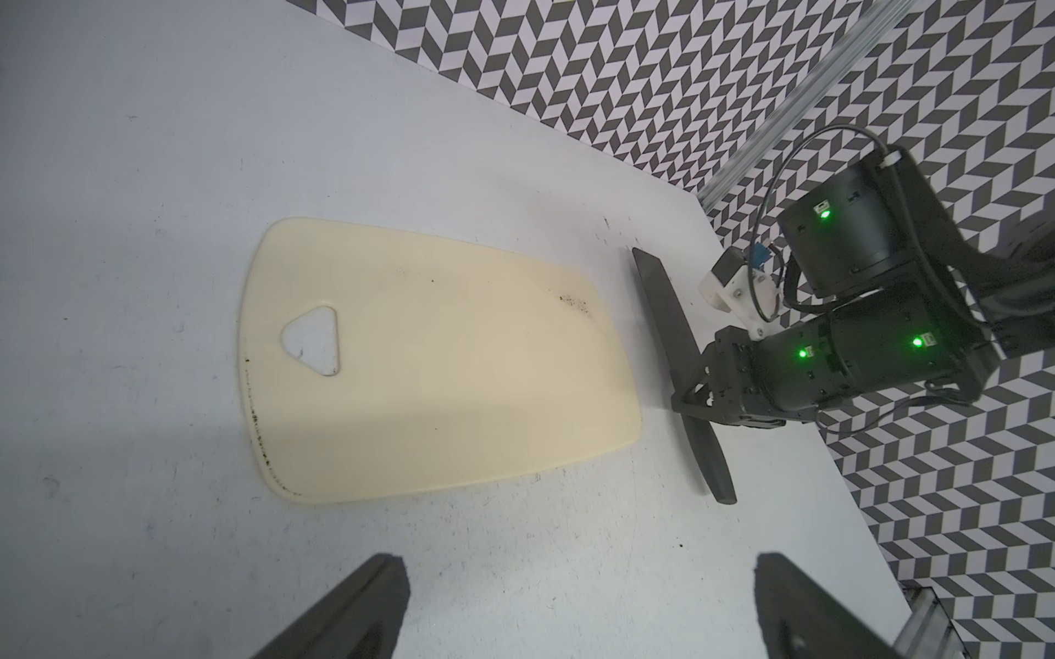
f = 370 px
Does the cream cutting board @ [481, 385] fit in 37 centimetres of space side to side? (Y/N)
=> Y
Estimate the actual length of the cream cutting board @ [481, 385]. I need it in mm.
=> 326 millimetres
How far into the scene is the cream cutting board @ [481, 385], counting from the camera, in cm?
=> 28.7 centimetres
